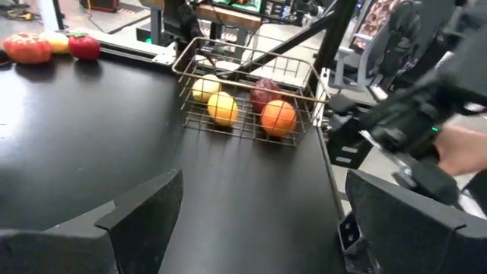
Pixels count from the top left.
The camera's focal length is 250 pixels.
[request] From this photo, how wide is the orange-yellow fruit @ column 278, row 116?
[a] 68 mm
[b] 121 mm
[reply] a
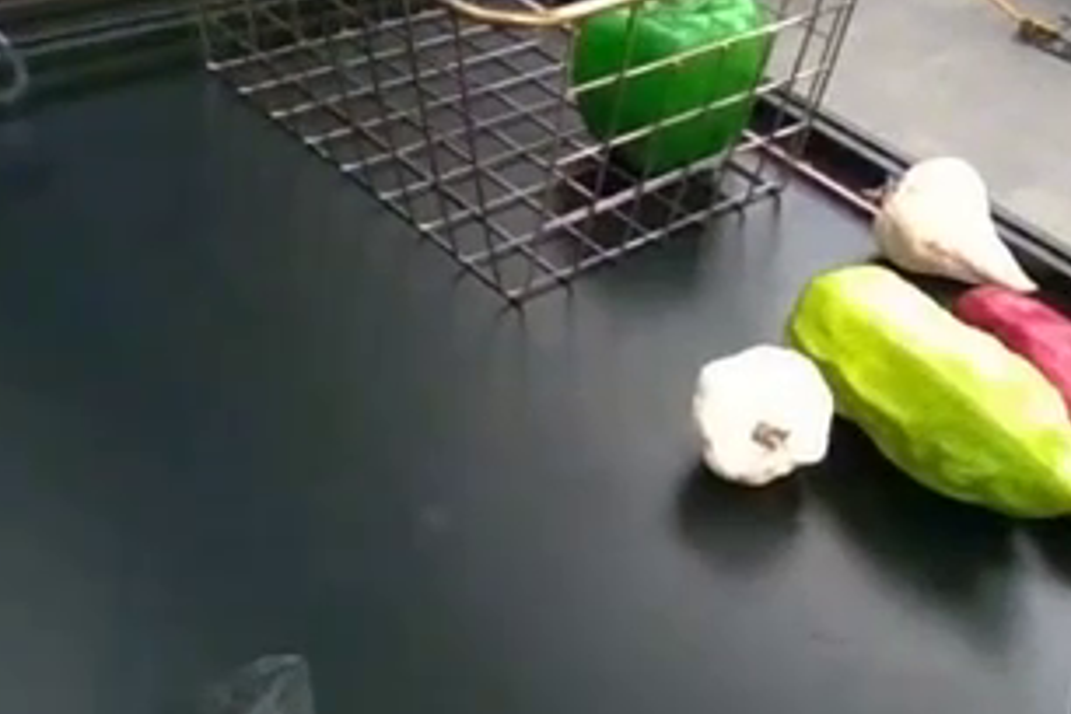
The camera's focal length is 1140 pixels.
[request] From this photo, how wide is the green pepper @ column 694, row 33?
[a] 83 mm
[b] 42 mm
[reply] a
